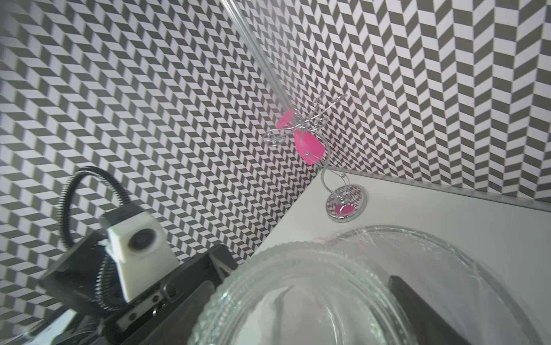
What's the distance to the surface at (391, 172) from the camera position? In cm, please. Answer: About 64.0 centimetres.
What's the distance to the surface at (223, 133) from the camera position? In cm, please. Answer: About 69.3 centimetres.
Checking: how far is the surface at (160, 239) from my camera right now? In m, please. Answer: About 0.191 metres.
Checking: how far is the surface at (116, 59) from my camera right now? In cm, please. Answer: About 49.6 centimetres.
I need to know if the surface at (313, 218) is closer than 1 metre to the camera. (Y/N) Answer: Y.
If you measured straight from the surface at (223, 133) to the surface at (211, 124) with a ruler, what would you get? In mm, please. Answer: About 48 millimetres.
